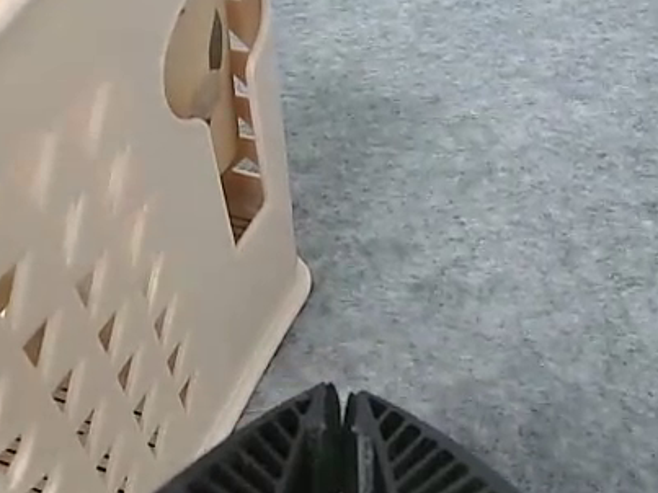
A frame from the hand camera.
Query: I'm wondering how far the spot at pixel (555, 359) is from the basket @ (71, 201). Answer in cm.
Result: It comes to 16.7 cm.
Query: Camera-to-spot at pixel (555, 359) range (cm)?
Result: Depth: 24.6 cm.
Query: From the camera's point of view, is the spot at pixel (360, 332) more than 10 cm away?
Result: Yes.
Query: Taking depth into account, what's the distance between the spot at pixel (653, 82) and the spot at pixel (402, 72) (cm)?
Result: Looks like 12.6 cm.
